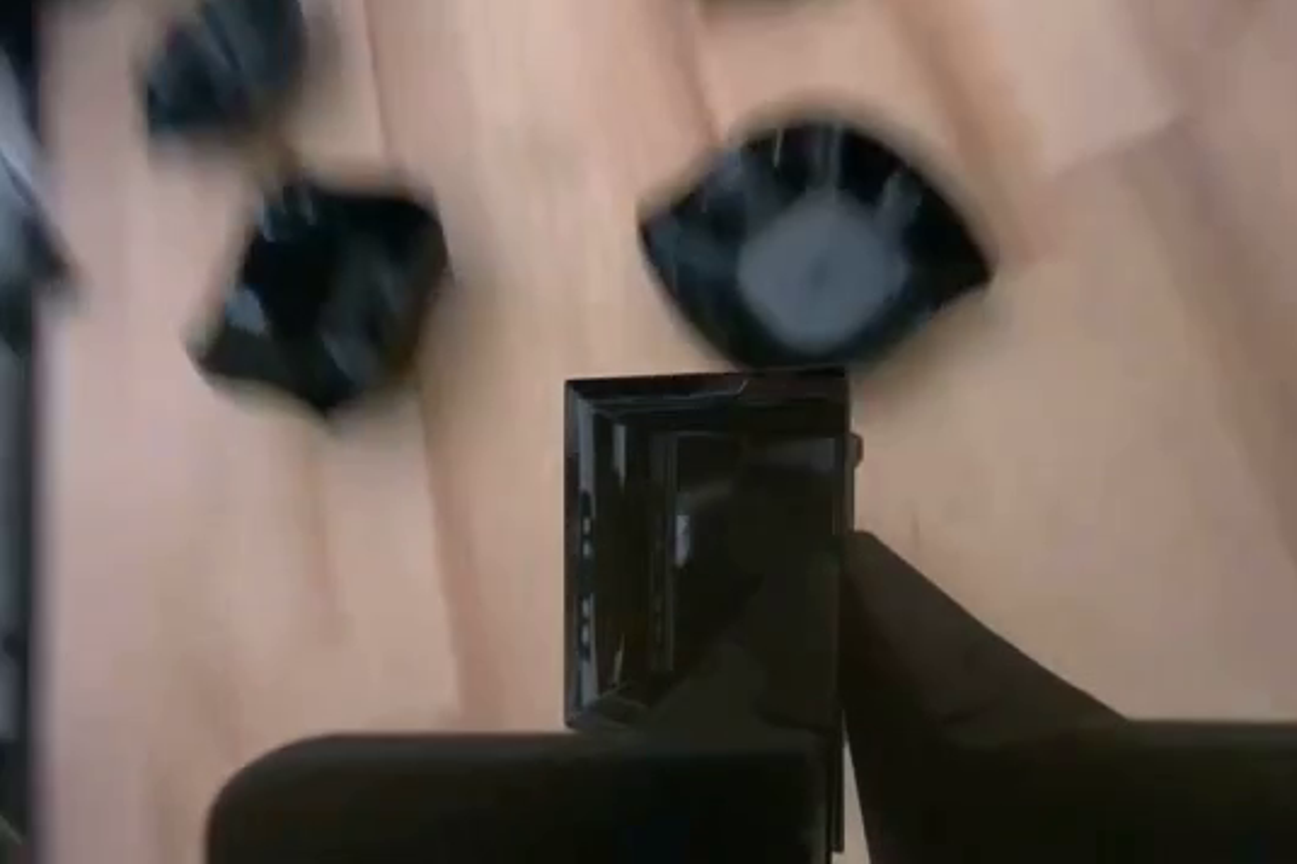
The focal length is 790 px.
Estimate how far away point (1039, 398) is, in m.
0.225
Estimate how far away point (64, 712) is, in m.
0.308
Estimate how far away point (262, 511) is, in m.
0.300
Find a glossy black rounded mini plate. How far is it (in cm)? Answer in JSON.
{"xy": [811, 248], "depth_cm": 23.2}
